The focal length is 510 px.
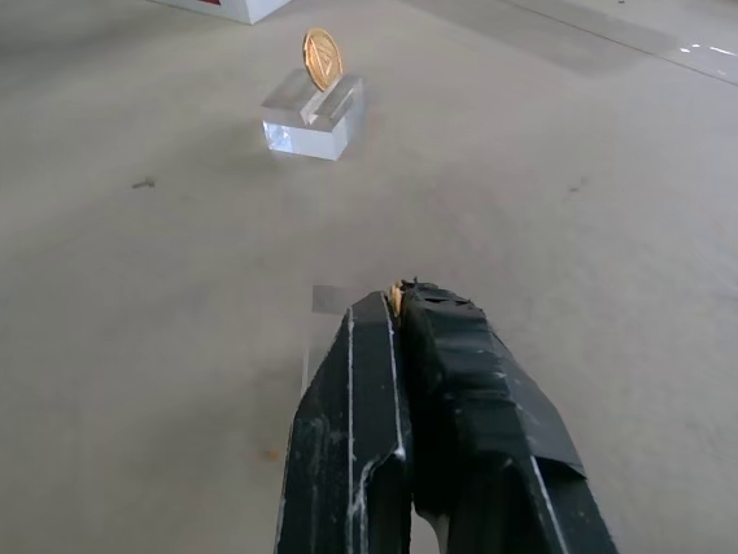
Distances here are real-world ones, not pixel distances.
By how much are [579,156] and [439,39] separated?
10.3 centimetres

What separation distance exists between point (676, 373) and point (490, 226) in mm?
65

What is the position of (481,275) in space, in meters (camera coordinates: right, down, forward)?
(0.033, 0.000, 0.151)

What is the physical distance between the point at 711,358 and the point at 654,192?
0.204 feet

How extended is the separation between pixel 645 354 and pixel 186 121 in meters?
0.19

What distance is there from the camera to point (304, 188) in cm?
18.2

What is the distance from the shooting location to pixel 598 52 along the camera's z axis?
0.23m

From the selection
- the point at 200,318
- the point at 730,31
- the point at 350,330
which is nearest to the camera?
the point at 350,330

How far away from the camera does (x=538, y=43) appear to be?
0.775 ft

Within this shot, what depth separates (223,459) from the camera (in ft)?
0.39

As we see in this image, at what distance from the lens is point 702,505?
108mm

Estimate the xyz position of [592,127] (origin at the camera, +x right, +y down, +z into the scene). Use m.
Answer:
(0.083, -0.056, 0.194)

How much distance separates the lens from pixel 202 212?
17.8cm

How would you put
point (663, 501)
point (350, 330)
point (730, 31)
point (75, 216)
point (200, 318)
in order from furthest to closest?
point (730, 31) → point (75, 216) → point (200, 318) → point (663, 501) → point (350, 330)

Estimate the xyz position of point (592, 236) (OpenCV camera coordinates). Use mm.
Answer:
(68, -12, 159)

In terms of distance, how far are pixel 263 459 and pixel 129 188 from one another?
0.12 meters

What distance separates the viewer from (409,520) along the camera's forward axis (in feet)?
0.20

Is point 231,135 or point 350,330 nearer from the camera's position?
point 350,330

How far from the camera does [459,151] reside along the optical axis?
0.19 m

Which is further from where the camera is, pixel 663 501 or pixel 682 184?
pixel 682 184

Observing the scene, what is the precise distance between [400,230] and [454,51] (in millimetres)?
119

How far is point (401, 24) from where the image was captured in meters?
0.26

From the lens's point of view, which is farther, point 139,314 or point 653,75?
point 653,75
